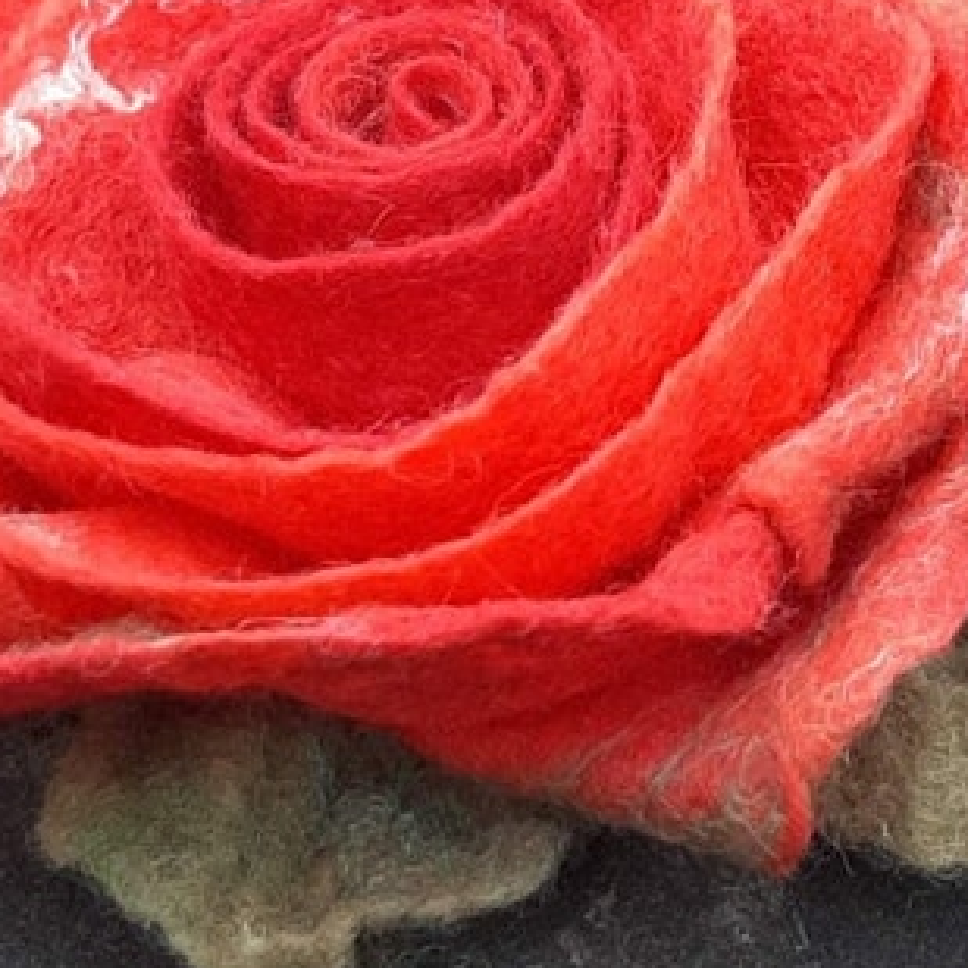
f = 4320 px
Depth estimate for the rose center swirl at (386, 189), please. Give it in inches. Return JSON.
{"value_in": 11.8}
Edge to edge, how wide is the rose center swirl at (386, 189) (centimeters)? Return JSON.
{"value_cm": 3.5}
